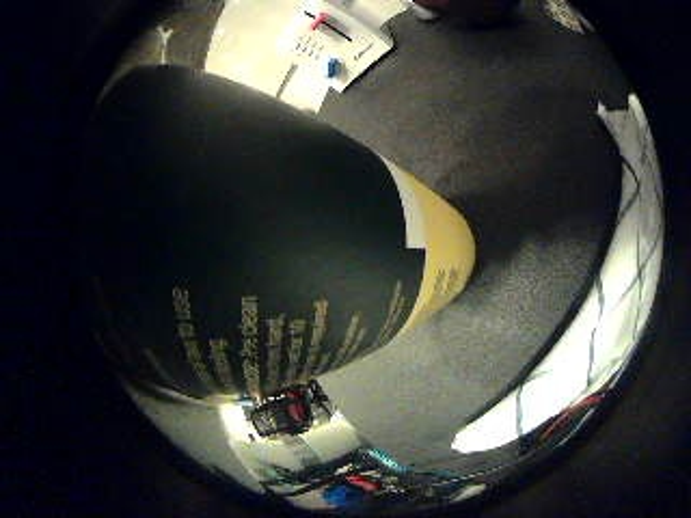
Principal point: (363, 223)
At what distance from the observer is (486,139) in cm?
10.0

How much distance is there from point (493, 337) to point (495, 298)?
28 millimetres

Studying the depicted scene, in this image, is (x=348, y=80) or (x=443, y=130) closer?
(x=443, y=130)

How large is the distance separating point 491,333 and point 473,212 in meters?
0.087

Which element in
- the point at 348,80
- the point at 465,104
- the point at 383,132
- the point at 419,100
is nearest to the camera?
the point at 465,104

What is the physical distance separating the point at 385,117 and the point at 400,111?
26 millimetres

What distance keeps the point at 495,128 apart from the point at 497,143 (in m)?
0.015

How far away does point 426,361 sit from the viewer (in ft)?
0.330

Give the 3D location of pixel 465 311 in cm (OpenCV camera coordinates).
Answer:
(6.8, 6.6, 9.4)

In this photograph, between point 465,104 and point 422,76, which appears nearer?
point 465,104

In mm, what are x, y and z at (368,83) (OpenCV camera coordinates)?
(-2, -261, 250)

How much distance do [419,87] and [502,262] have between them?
207 millimetres

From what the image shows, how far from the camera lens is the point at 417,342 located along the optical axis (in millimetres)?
112

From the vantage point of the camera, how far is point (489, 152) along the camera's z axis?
0.099 meters

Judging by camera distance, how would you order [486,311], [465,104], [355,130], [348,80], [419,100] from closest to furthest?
[486,311] → [465,104] → [419,100] → [355,130] → [348,80]

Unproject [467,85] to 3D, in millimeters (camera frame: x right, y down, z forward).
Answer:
(99, -135, 114)

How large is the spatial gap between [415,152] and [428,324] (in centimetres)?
15.8

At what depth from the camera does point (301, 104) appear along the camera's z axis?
94.2 cm

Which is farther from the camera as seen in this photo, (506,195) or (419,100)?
(419,100)

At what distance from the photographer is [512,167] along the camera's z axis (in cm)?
8.5

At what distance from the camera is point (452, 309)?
0.332 feet

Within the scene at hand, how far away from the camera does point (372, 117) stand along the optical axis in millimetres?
216

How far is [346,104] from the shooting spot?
294mm
